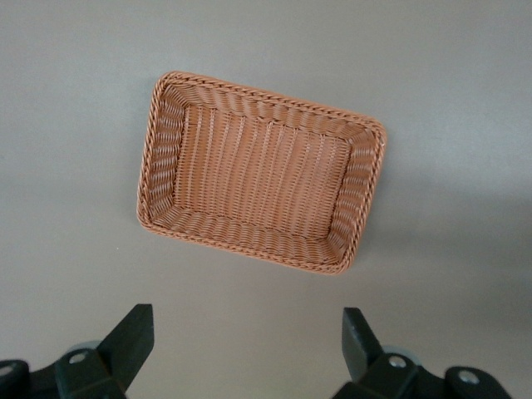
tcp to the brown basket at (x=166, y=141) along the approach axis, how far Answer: 35.1 cm
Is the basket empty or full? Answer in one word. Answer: Empty
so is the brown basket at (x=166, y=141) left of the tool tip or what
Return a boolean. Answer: true
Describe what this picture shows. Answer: A rectangular brown woven basket sits on a plain grey surface, with two black gripper fingers visible at the bottom of the view.
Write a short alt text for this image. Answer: A woven basket on a grey surface, seen from above by a robot gripper's camera.
